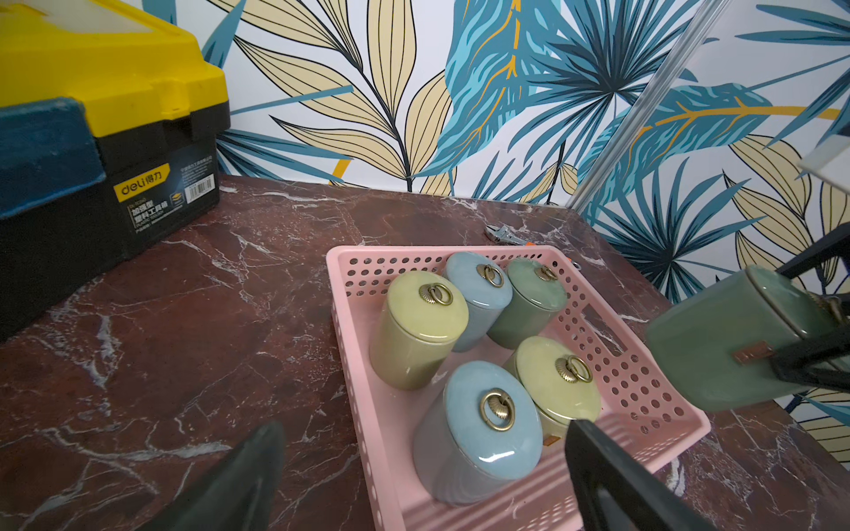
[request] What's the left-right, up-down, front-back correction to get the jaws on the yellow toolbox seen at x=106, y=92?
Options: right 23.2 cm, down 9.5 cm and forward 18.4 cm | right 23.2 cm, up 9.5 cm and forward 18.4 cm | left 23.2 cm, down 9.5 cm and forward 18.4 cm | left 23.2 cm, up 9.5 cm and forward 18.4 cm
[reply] left 23.2 cm, up 9.5 cm and forward 18.4 cm
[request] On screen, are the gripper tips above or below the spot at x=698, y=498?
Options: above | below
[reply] above
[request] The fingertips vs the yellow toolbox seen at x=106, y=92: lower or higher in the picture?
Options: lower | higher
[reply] lower
